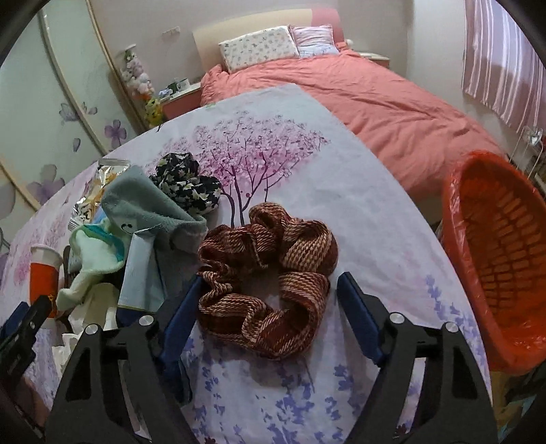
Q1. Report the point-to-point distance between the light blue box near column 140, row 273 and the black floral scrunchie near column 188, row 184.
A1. roughly 7.3 cm

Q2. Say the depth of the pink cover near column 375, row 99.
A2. 78.9 cm from the camera.

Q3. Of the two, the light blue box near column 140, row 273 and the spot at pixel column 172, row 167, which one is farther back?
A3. The farther one is the spot at pixel column 172, row 167.

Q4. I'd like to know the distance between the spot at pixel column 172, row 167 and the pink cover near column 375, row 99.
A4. About 101.5 cm apart.

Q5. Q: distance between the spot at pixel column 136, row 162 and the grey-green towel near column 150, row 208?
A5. roughly 21.5 cm

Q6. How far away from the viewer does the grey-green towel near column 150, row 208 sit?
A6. The depth is 11.9 cm.

